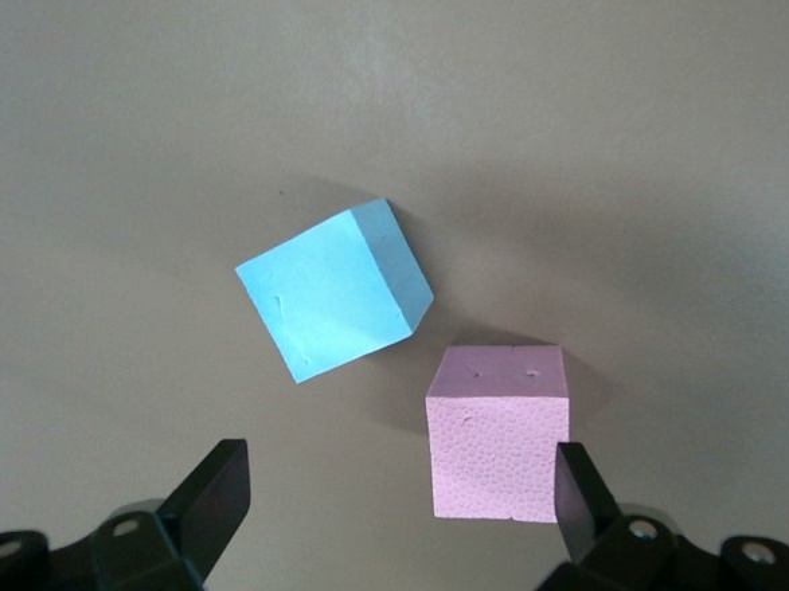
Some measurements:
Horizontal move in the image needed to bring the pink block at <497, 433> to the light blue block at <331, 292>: left.
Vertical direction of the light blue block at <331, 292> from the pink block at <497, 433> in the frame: up
